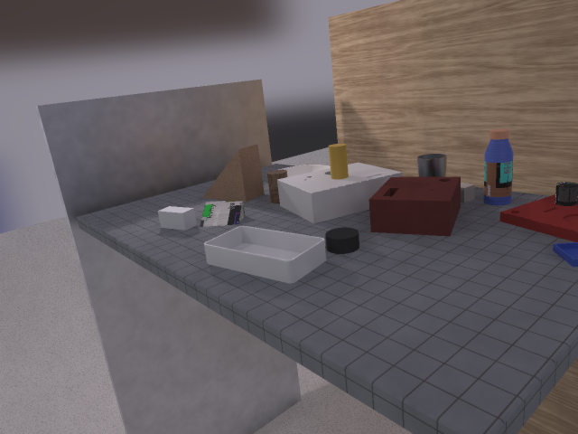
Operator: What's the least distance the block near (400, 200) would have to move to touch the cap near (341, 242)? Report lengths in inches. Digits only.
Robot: 1.9
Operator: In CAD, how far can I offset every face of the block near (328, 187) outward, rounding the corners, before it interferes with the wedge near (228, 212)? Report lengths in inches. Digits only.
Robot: 3.2
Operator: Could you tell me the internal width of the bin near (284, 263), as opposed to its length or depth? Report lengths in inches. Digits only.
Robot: 3.2
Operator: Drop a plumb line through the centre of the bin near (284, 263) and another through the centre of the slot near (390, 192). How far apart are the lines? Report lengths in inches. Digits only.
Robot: 9.2
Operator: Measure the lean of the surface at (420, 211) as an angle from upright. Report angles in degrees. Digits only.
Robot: 0
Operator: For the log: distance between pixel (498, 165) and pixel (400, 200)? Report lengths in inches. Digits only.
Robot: 8.2
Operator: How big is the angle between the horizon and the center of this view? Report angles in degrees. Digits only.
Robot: 18
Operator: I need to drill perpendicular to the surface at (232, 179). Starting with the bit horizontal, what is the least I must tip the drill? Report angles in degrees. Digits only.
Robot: 0
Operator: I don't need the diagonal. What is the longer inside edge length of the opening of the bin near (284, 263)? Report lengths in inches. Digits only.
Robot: 6.3
